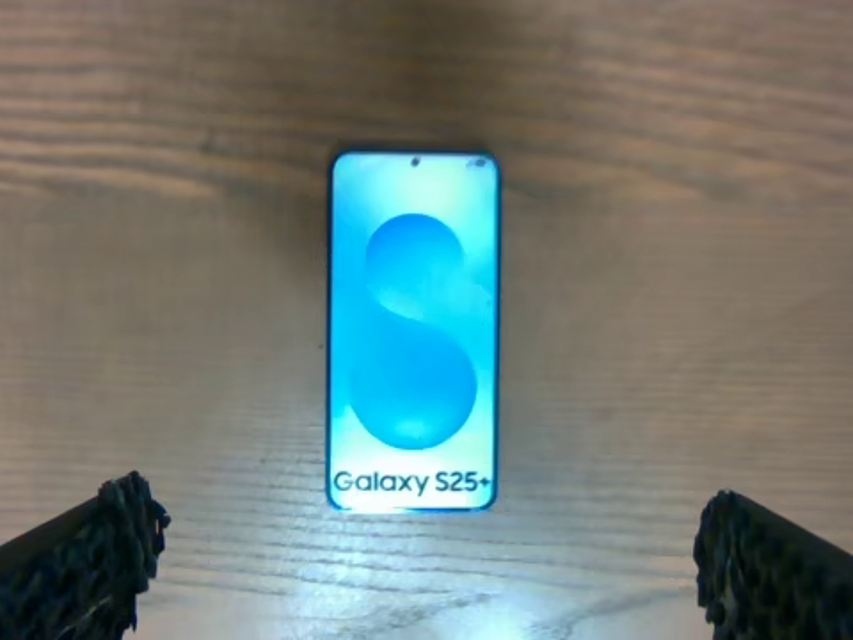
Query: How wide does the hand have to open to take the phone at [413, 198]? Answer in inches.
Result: That'd be about 2.9 inches.
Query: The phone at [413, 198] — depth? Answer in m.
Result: 0.251 metres from the camera.
